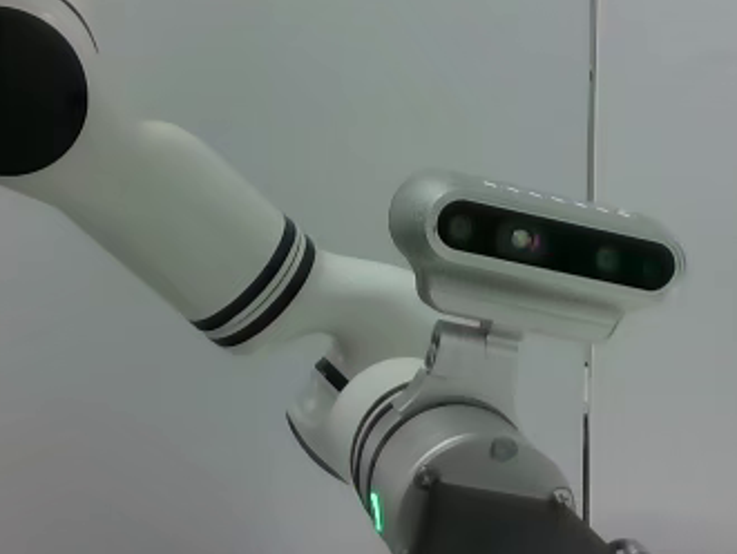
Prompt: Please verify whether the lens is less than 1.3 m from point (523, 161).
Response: yes

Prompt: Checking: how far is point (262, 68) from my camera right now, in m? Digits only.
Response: 0.795

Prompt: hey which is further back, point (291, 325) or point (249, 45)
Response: point (249, 45)

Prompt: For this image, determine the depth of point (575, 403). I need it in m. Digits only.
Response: 0.815

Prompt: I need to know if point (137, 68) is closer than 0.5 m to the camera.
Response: no

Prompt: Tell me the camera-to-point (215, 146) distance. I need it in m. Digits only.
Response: 0.805

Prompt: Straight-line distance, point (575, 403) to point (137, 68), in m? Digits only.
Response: 0.329

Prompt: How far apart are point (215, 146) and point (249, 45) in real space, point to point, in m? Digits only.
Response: 0.063

